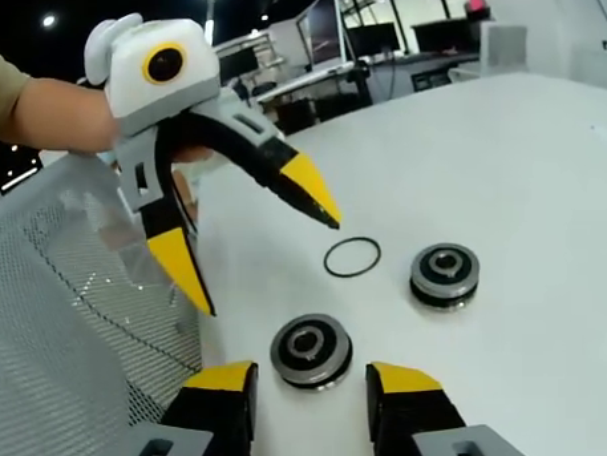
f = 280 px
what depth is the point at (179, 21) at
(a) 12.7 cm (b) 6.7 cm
(a)
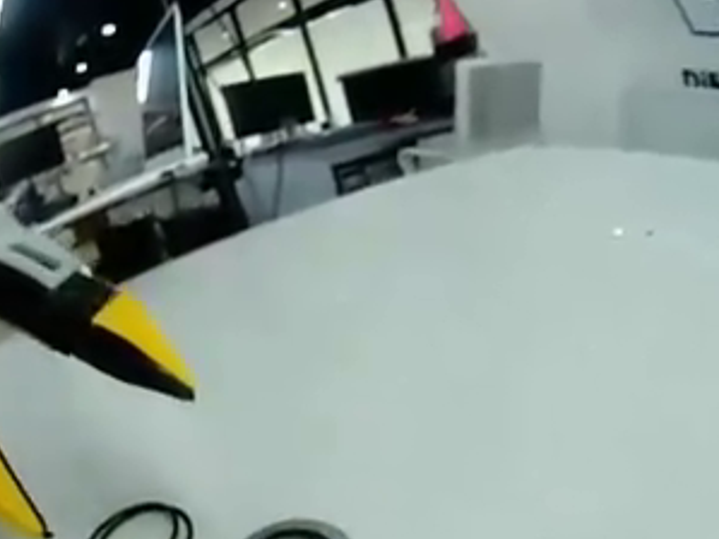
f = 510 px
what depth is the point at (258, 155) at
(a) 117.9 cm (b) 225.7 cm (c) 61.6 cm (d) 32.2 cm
(b)
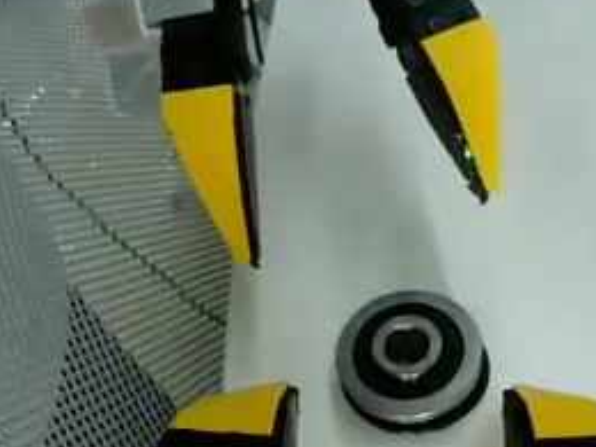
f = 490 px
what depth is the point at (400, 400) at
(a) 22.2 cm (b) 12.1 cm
(b)
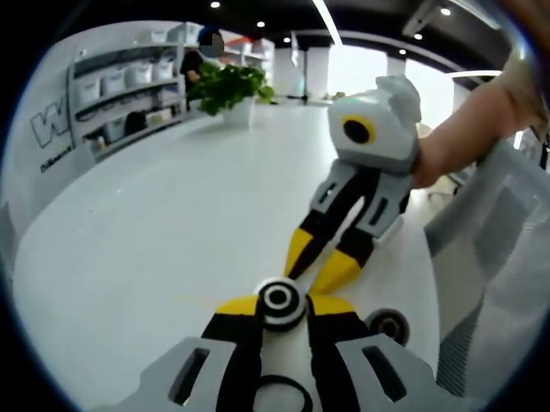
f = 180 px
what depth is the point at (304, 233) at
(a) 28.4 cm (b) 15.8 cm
(b)
